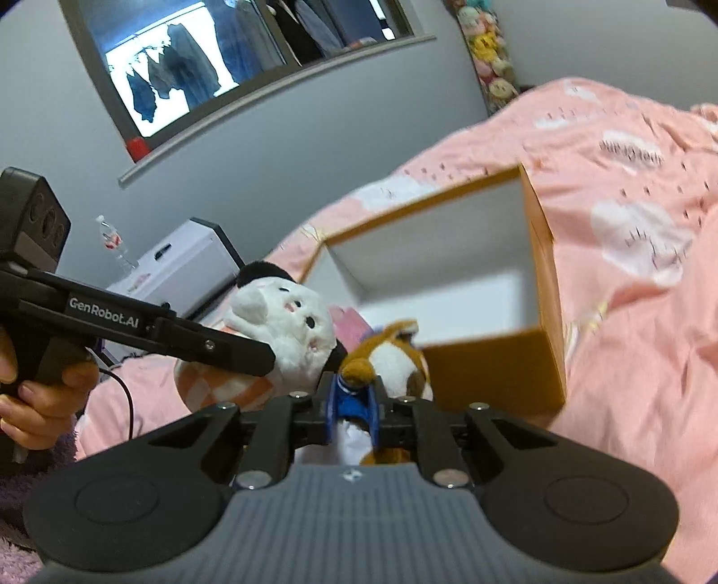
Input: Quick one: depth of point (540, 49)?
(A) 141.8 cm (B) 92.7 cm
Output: A
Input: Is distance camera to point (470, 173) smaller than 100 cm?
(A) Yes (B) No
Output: A
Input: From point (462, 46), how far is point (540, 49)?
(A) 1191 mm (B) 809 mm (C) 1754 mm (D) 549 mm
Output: D
